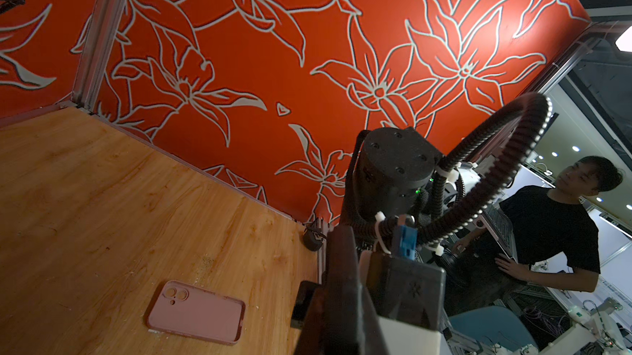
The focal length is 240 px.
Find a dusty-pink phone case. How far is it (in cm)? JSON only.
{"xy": [196, 313], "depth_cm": 42.1}
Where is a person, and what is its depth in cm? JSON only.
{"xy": [554, 223], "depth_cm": 127.7}
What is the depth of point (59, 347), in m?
0.306
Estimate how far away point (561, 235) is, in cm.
124.7
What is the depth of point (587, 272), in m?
1.171
